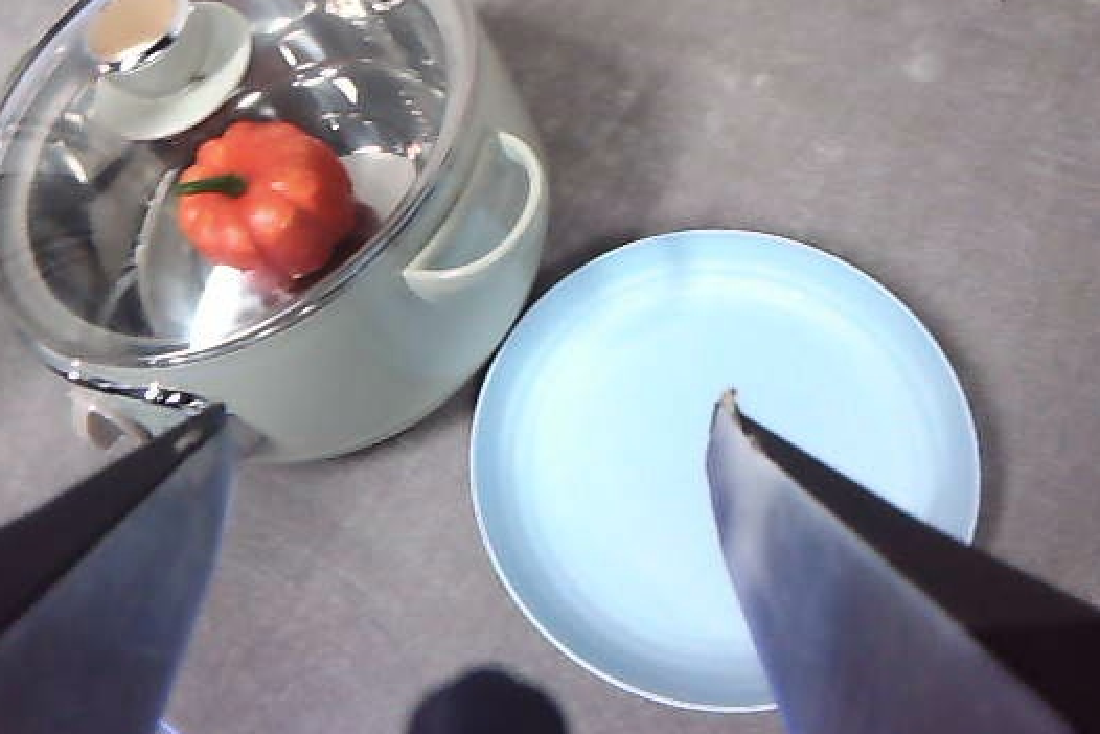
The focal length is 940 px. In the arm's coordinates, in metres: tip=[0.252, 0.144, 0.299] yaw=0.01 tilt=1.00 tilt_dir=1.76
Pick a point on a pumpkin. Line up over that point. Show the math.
Pumpkin: at (268, 199)
Going straight down, the gripper lands at: (657, 728)
Gap right in the picture ≈ -0.137 m
Gap up in the picture ≈ 0.195 m
Picture right, in the arm's axes = (cos(yaw), sin(yaw)) = (cos(0.01), sin(0.01)) = (1.000, 0.010)
Picture up, in the arm's axes = (-sin(yaw), cos(yaw)) = (-0.010, 1.000)
Move = gap right * picture right + gap up * picture up = -0.137 * (1.000, 0.010) + 0.195 * (-0.010, 1.000) = (-0.139, 0.194) m
Goal = tip + move = (0.252, 0.144) + (-0.139, 0.194) = (0.113, 0.338) m
Distance to move = sqrt((-0.139)^2 + 0.194^2) = 0.239 m
Lined up to begin with (within 0.02 m)? 0.239 >= 0.02, so no
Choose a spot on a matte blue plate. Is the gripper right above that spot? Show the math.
Matte blue plate: at (624, 448)
Going straight down, the gripper lands at: (657, 728)
Gap right in the picture ≈ -0.002 m
Gap up in the picture ≈ 0.110 m
Picture right, in the arm's axes = (cos(yaw), sin(yaw)) = (cos(0.01), sin(0.01)) = (1.000, 0.010)
Picture up, in the arm's axes = (-sin(yaw), cos(yaw)) = (-0.010, 1.000)
Move = gap right * picture right + gap up * picture up = -0.002 * (1.000, 0.010) + 0.110 * (-0.010, 1.000) = (-0.003, 0.110) m
Goal = tip + move = (0.252, 0.144) + (-0.003, 0.110) = (0.249, 0.254) m
Distance to move = sqrt((-0.003)^2 + 0.110^2) = 0.110 m
Lined up (within 0.02 m)? 0.110 >= 0.02, so no
